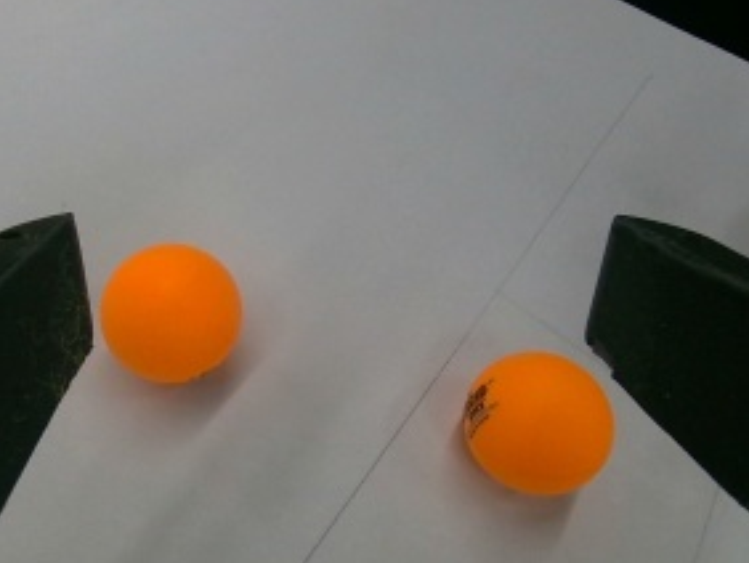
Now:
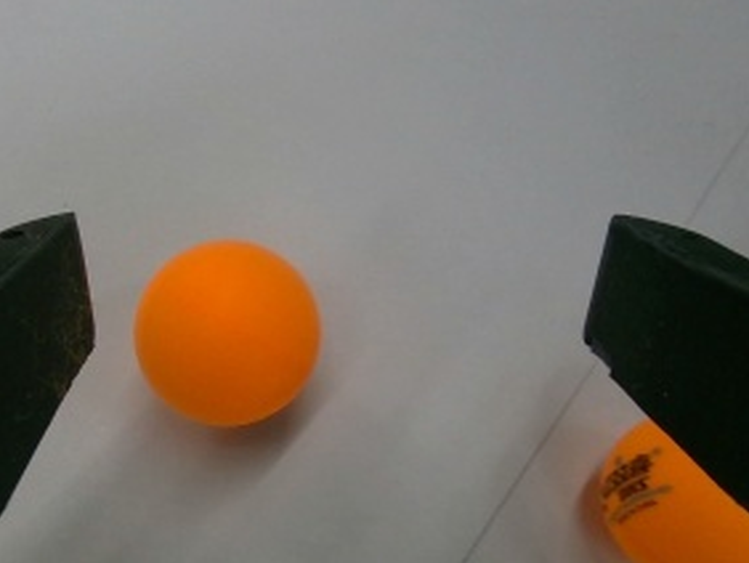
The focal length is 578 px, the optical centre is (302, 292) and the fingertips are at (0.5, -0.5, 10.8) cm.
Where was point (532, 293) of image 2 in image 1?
[420, 282]
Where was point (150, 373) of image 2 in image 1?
[110, 342]
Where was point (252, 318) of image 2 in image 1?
[187, 296]
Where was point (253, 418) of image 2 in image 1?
[190, 375]
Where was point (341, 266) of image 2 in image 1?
[267, 264]
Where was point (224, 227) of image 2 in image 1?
[175, 240]
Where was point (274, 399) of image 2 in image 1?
[208, 361]
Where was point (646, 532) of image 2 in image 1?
[486, 440]
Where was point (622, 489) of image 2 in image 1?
[471, 412]
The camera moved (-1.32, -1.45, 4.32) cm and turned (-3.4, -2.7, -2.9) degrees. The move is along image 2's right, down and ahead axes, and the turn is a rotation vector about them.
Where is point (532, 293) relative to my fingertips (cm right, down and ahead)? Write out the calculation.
Same point in image 1: (420, 282)
Lens distortion: small
With the camera's turn undone = (420, 282) rotated by (3.4, 2.7, 2.9) degrees = (450, 254)
Parallax in x = 450 - 532 = -82 px
Pixels from centre = 450 - 302 = 148 px
Depth = (focal length * move right - pixels from centre * move ahead) / parallax = (578 * (-1.32) - 148 * 4.32) / (-82) = (-762.96 - 639.36) / (-82) = -1402.32 / (-82) = 17.1 cm
Right of the camera = (x - centre x) * depth / focal length = (532 - 302) * 17.1 / 578 = 6.8 cm
Down from the camera = (y - centre y) * depth / focal length = (293 - 292) * 17.1 / 578 = 0.0 cm
Offset = (right, down, depth) - fingertips = (6.8, 0.0, 17.1) - (0.5, -0.5, 10.8) = (6.3, 0.5, 6.3) cm
Is that point where the fingertips would close? no
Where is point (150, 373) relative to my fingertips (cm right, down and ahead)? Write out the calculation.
Same point in image 1: (110, 342)
Lens distortion: small
With the camera's turn undone = (110, 342) rotated by (3.4, 2.7, 2.9) degrees = (139, 298)
Parallax in y = 298 - 373 = -75 px
Pixels from centre = 298 - 292 = 6 px
Depth = (focal length * move down - pixels from centre * move ahead) / parallax = (578 * (-1.45) - 6 * 4.32) / (-75) = (-838.1 - 25.92) / (-75) = -864.02 / (-75) = 11.5 cm
Right of the camera = (x - centre x) * depth / focal length = (150 - 302) * 11.5 / 578 = -3.0 cm
Down from the camera = (y - centre y) * depth / focal length = (373 - 292) * 11.5 / 578 = 1.6 cm
Offset = (right, down, depth) - fingertips = (-3.0, 1.6, 11.5) - (0.5, -0.5, 10.8) = (-3.5, 2.1, 0.7) cm
Is that point where the fingertips would close? no
